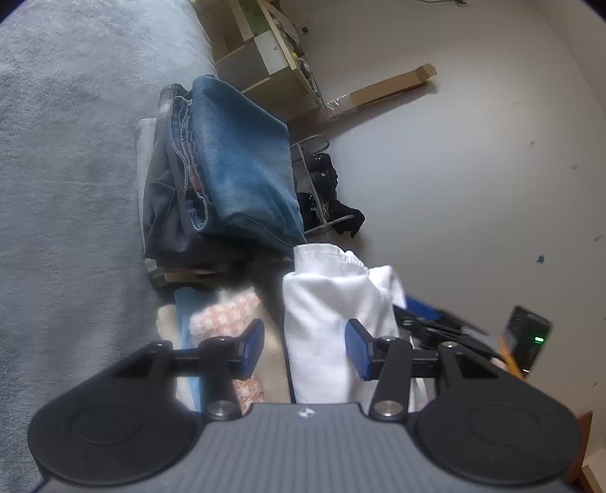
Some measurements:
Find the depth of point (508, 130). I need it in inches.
46.7 in
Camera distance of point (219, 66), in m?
1.135 m
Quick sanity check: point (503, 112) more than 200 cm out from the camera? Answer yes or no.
no
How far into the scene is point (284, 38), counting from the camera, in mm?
1043 mm
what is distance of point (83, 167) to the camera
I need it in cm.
22.8 cm
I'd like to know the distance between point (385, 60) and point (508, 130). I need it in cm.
83.2 cm
